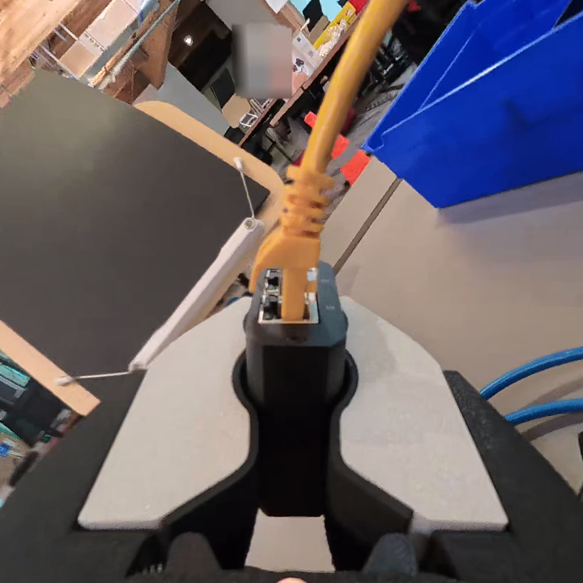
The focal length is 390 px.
How far from the camera would you say the spot at pixel [530, 358] is, in meters? Reply in plain English.
Answer: The camera is 0.218 metres from the spot at pixel [530, 358].
What's the additional depth of the spot at pixel [86, 247] compared with the spot at pixel [185, 532], in meters? Reply in plain English.
Answer: By about 0.392 metres.
Now determine: the spot at pixel [403, 195] or the spot at pixel [439, 354], which is farther from the camera? Reply in plain English.
Answer: The spot at pixel [403, 195] lies farther out.
please estimate depth for the spot at pixel [455, 206]
Give it in meters. Reply in plain English.
Answer: About 0.397 metres from the camera.
